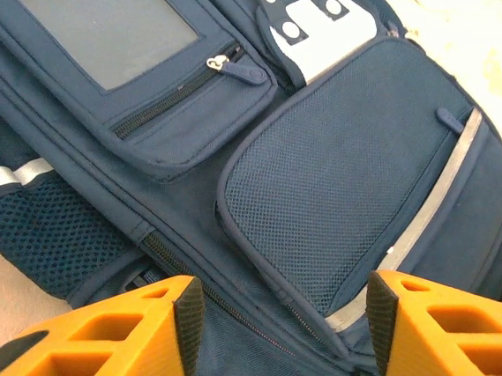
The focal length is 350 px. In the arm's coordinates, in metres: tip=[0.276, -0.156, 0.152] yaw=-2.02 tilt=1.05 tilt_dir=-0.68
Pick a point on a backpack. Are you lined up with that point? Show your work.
Backpack: at (242, 107)
Going straight down, the gripper lands at: (218, 325)
Error right in the image ≈ 0.002 m
Error up in the image ≈ 0.130 m
Image right, in the arm's axes = (cos(yaw), sin(yaw)) = (cos(-2.02), sin(-2.02)) = (-0.434, -0.901)
Image up, in the arm's axes = (-sin(yaw), cos(yaw)) = (0.901, -0.434)
Move = error right × image right + error up × image up = 0.002 × (-0.434, -0.901) + 0.130 × (0.901, -0.434) = (0.116, -0.058) m
New position = tip + move = (0.276, -0.156) + (0.116, -0.058) = (0.392, -0.214) m
Length of the move = √(0.116² + (-0.058)²) = 0.130 m
Lined up (within 0.02 m)? 0.130 ≥ 0.02, so no
